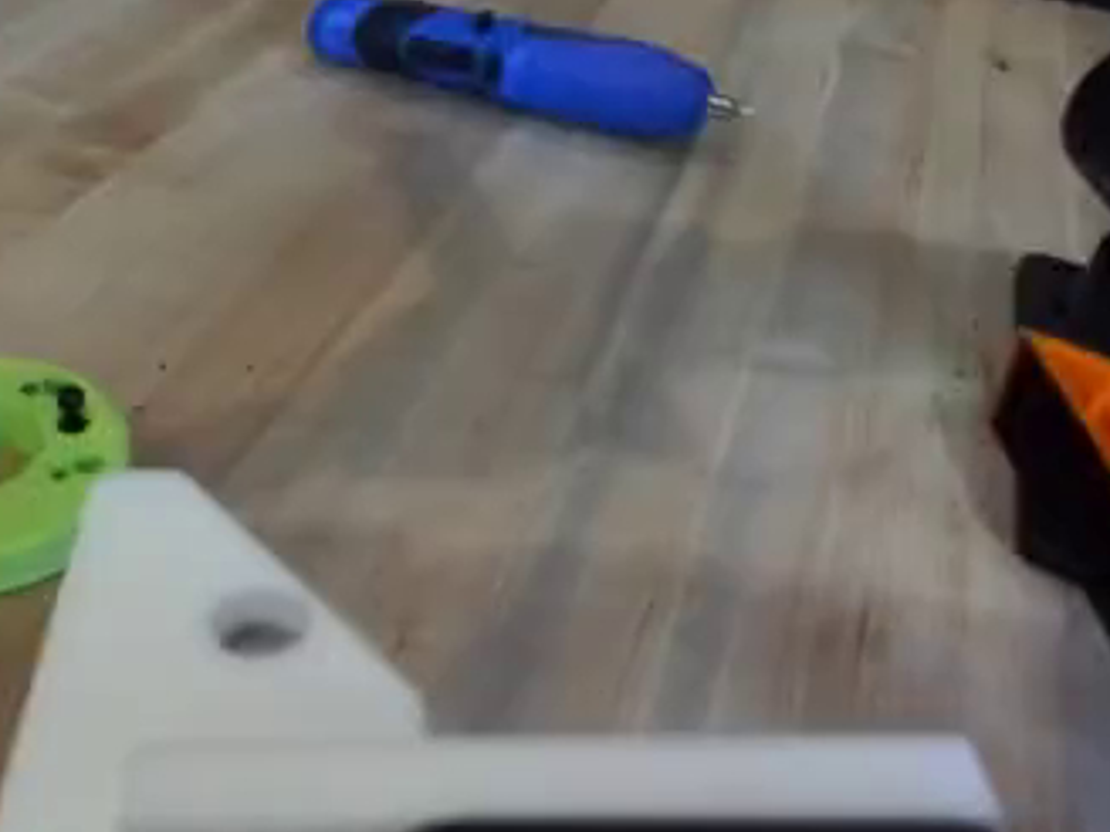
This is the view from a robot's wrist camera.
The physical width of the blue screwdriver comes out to 4.3cm.
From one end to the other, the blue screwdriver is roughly 23.7cm.
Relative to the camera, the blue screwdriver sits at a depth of 60.1cm.
